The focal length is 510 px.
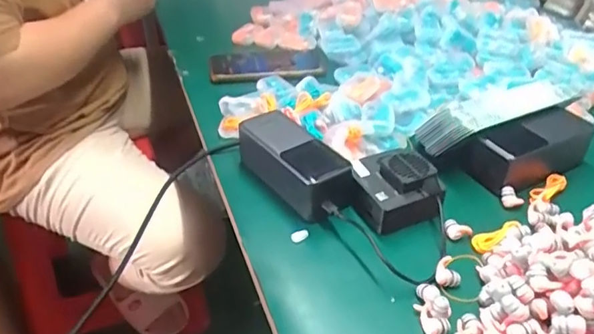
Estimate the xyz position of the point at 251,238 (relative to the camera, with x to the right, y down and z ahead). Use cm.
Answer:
(-4.1, 6.5, 46.5)

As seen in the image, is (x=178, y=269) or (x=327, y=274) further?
(x=178, y=269)

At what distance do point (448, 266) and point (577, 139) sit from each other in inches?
8.74

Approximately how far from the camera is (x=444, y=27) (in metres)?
0.740

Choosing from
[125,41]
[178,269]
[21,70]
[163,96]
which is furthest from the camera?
[125,41]

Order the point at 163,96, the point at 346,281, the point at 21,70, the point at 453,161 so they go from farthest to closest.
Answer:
the point at 163,96, the point at 21,70, the point at 453,161, the point at 346,281

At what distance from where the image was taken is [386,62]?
0.699 m

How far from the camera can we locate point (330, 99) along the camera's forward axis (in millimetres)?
592

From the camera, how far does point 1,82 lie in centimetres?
64.2

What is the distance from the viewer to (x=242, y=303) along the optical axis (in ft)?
3.593

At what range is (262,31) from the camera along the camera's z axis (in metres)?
0.792

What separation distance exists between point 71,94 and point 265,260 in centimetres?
47.9

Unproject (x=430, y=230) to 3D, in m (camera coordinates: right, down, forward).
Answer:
(0.124, 0.059, 0.477)

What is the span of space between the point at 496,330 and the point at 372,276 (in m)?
0.108

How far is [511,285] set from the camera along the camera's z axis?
0.367 metres

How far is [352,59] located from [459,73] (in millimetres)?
156

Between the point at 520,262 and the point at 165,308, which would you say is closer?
the point at 520,262

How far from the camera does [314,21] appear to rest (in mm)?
781

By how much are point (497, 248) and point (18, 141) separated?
0.728 m

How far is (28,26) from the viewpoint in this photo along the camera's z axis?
0.728 m

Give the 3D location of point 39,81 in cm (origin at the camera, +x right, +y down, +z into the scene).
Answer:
(-34.0, -11.3, 67.4)

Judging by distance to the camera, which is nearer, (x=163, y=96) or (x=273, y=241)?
(x=273, y=241)

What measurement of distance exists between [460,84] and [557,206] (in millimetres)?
212
